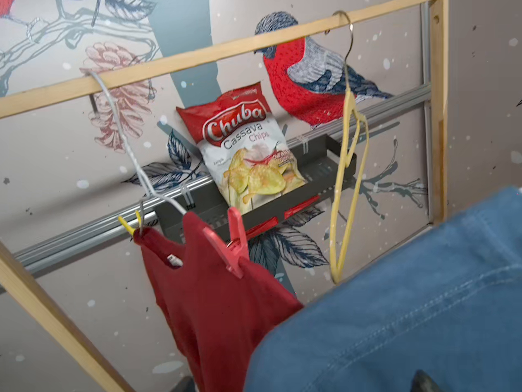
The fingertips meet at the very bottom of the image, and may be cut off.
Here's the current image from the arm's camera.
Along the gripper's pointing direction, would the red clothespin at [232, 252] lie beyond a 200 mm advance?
No
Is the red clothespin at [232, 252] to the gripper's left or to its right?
Left
